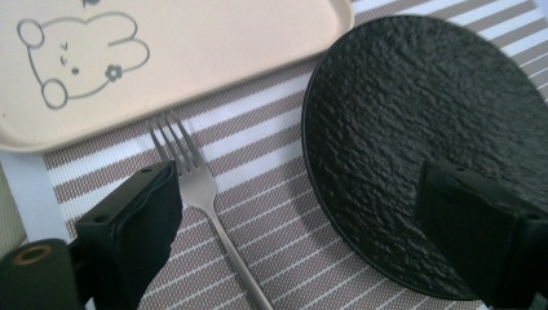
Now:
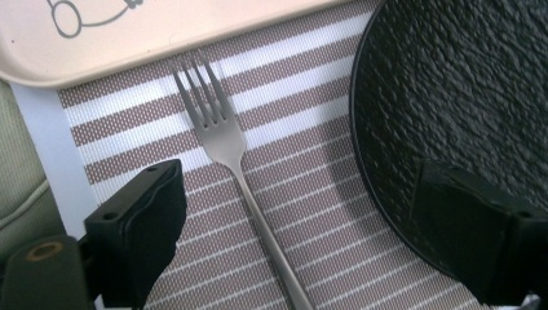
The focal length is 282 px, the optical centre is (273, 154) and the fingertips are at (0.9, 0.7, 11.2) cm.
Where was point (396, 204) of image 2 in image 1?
[353, 227]
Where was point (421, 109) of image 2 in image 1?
[365, 144]
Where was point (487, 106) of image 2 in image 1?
[418, 138]
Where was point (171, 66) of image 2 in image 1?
[147, 126]
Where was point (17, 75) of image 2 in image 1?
[5, 144]
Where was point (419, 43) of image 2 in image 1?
[354, 92]
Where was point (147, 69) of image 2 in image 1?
[126, 129]
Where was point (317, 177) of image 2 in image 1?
[283, 211]
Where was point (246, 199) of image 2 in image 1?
[220, 237]
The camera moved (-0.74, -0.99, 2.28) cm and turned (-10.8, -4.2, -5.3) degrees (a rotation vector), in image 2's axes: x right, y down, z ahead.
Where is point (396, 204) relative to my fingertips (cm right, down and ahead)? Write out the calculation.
In image 1: (353, 227)
Lens distortion: small
With the camera's turn undone = (353, 227) rotated by (10.8, 4.2, 5.3) degrees = (368, 181)
Parallax in x = 368 - 396 = -28 px
Pixels from centre = 368 - 273 = 95 px
Depth = (focal length × move right - pixels from centre × move ahead) / parallax = (282 × (-0.74) - 95 × 2.28) / (-28) = (-208.68 - 216.6) / (-28) = -425.28 / (-28) = 15.2 cm
Right of the camera = (x - centre x) × depth / focal length = (396 - 273) × 15.2 / 282 = 6.6 cm
Down from the camera = (y - centre y) × depth / focal length = (204 - 154) × 15.2 / 282 = 2.7 cm
Offset = (right, down, depth) - fingertips = (6.6, 2.7, 15.2) - (0.9, 0.7, 11.2) = (5.7, 2.0, 4.0) cm
Would closing now pinch that exact spot? no
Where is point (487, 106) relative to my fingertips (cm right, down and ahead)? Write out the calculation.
In image 1: (418, 138)
Lens distortion: small
With the camera's turn undone = (418, 138) rotated by (10.8, 4.2, 5.3) degrees = (453, 97)
Parallax in x = 453 - 487 = -34 px
Pixels from centre = 453 - 273 = 180 px
Depth = (focal length × move right - pixels from centre × move ahead) / parallax = (282 × (-0.74) - 180 × 2.28) / (-34) = (-208.68 - 410.4) / (-34) = -619.08 / (-34) = 18.2 cm
Right of the camera ≈ 14.0 cm
Down from the camera ≈ -3.2 cm
Offset = (right, down, depth) - fingertips = (14.0, -3.2, 18.2) - (0.9, 0.7, 11.2) = (13.1, -3.9, 7.0) cm
Would closing now pinch that exact spot? no
